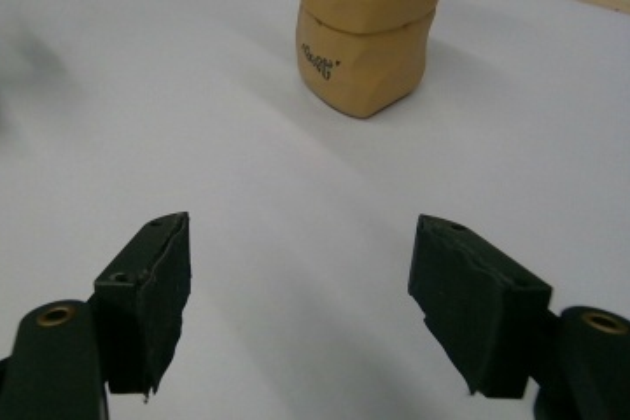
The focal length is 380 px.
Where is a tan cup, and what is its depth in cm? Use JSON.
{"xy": [361, 67], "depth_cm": 21.3}
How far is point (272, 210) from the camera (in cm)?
21.3
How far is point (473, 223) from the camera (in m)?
0.19
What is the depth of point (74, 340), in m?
0.06
